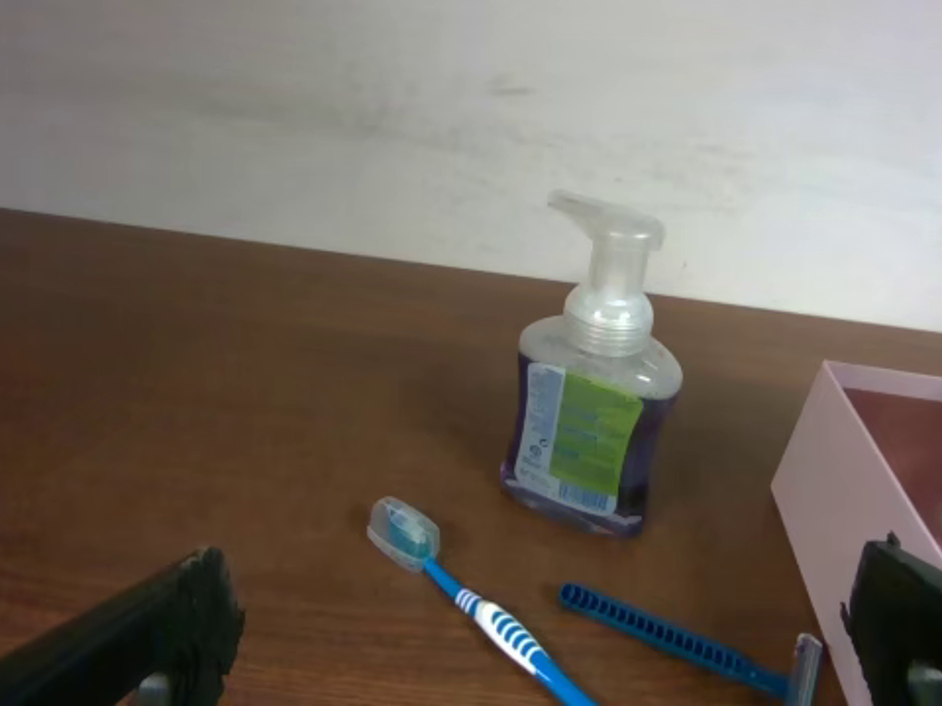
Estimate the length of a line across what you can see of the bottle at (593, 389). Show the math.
Physical size ≈ 16.3 cm
Edge pixels: (566, 519), (632, 211)
Size in pixels = √((632 − 566)² + (519 − 211)²) = 315 px
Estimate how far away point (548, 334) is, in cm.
30.4
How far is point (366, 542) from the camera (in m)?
0.315
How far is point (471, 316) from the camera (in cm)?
54.1
